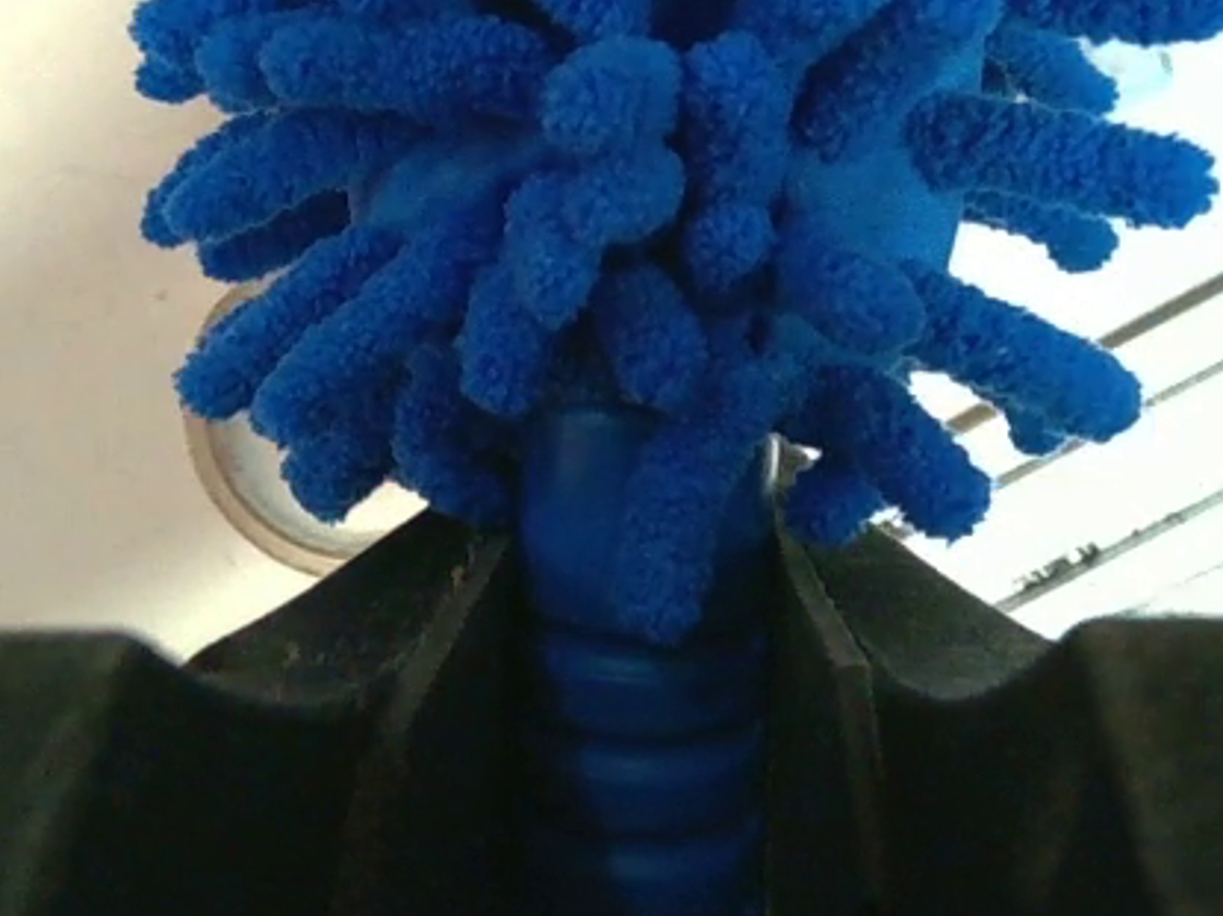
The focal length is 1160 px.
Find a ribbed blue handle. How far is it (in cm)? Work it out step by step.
Pixel: (643, 740)
Edge pixels: (524, 708), (763, 709)
Size in the image = sqrt((763 - 524)^2 + (709 - 708)^2) = 239 px
Real size: about 2.2 cm
Distance = focal length * real size / size in the image = 1160 * 2.2 / 239 = 10.7 cm
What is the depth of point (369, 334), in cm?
9.9
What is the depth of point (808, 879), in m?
0.09
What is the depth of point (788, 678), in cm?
9.5
